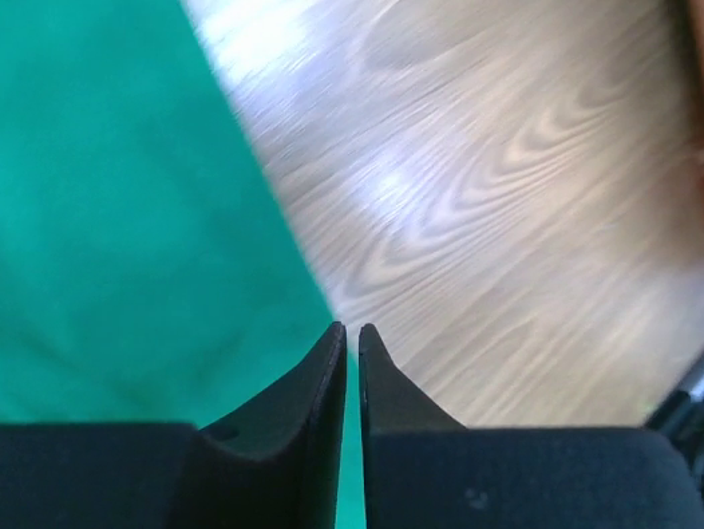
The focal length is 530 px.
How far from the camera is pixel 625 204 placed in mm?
275

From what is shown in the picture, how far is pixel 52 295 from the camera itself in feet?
0.516

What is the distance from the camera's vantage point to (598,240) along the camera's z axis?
10.58 inches

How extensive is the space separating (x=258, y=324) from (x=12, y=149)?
90mm

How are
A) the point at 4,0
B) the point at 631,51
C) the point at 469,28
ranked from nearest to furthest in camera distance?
the point at 4,0 → the point at 469,28 → the point at 631,51

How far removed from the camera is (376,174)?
20.5 cm

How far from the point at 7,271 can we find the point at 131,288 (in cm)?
3.3

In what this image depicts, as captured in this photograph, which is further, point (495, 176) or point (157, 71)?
point (495, 176)

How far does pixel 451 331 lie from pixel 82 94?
0.542ft

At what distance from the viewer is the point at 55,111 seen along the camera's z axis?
15.1 centimetres

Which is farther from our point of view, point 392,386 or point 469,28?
point 469,28

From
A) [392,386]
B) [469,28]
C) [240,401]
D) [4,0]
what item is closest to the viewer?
[392,386]

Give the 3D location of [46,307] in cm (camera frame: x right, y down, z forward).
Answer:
(-9.0, 1.3, 15.7)

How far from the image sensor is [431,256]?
222 mm

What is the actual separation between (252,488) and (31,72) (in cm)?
14.7

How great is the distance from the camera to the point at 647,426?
30.9 cm

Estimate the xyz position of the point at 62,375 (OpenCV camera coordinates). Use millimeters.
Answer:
(-88, 34, 162)

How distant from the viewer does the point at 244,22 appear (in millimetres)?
176

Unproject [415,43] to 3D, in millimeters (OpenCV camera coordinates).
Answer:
(25, -87, 206)

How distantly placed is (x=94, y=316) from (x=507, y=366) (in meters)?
0.180

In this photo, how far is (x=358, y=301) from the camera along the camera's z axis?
0.208 meters

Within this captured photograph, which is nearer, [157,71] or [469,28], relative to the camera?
[157,71]

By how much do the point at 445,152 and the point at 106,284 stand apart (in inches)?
5.43
